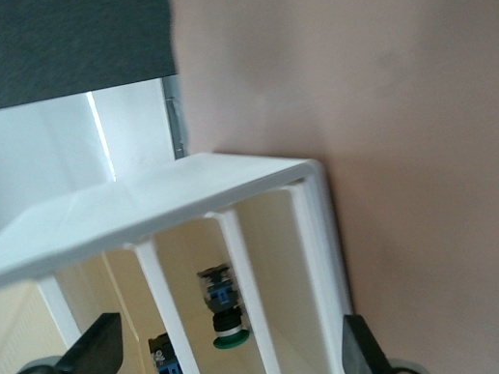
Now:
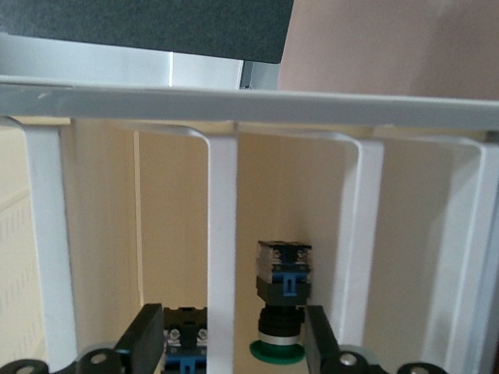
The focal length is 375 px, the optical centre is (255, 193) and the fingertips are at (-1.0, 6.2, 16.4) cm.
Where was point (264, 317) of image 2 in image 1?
[217, 321]
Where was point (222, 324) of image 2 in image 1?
[179, 338]
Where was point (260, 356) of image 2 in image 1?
[221, 346]
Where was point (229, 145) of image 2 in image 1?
[148, 245]
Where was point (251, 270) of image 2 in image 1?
[198, 294]
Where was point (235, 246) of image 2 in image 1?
[170, 295]
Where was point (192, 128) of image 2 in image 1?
[125, 244]
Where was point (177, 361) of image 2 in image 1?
[166, 369]
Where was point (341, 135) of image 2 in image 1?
[209, 213]
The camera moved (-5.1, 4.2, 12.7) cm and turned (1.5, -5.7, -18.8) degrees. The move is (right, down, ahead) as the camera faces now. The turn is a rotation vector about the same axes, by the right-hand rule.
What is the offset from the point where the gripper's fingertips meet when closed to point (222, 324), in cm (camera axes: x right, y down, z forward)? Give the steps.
Match in image 1: (179, 338)
Lens distortion: small
Corrected for the turn = (179, 338) rotated by (-1.5, 5.7, 18.8) degrees = (173, 320)
Shift in x = 173 − 222 = -49 px
Pixels from centre = 173 − 255 = -82 px
Depth = (focal length × move right − pixels from centre × move ahead) ÷ shift = (375 × (-5.1) − (-82) × 12.7) ÷ (-49) = (-1912.5 − (-1041.4)) ÷ (-49) = -871.1 ÷ (-49) = 17.8 cm
Right of the camera = (x − centre x) × depth ÷ focal length = (222 − 255) × 17.8 ÷ 375 = -1.6 cm
Down from the camera = (y − centre y) × depth ÷ focal length = (324 − 193) × 17.8 ÷ 375 = 6.2 cm
From the fingertips = (right, down, depth) − fingertips = (-1.6, 6.2, 17.8) − (-1.0, 6.2, 16.4) = (-0.6, 0.0, 1.4) cm
Between the fingers? maybe
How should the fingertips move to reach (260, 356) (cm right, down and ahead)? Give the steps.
Match in image 1: (221, 346)
Lens distortion: small
Corrected for the turn = (221, 346) rotated by (-1.5, 5.7, 18.8) degrees = (209, 343)
Shift in x = 209 − 260 = -51 px
Pixels from centre = 209 − 255 = -46 px
Depth = (focal length × move right − pixels from centre × move ahead) ÷ shift = (375 × (-5.1) − (-46) × 12.7) ÷ (-51) = (-1912.5 − (-584.2)) ÷ (-51) = -1328.3 ÷ (-51) = 26.0 cm
Right of the camera = (x − centre x) × depth ÷ focal length = (260 − 255) × 26.0 ÷ 375 = 0.3 cm
Down from the camera = (y − centre y) × depth ÷ focal length = (356 − 193) × 26.0 ÷ 375 = 11.3 cm
From the fingertips = (right, down, depth) − fingertips = (0.3, 11.3, 26.0) − (-1.0, 6.2, 16.4) = (1.3, 5.1, 9.6) cm
Between the fingers? no
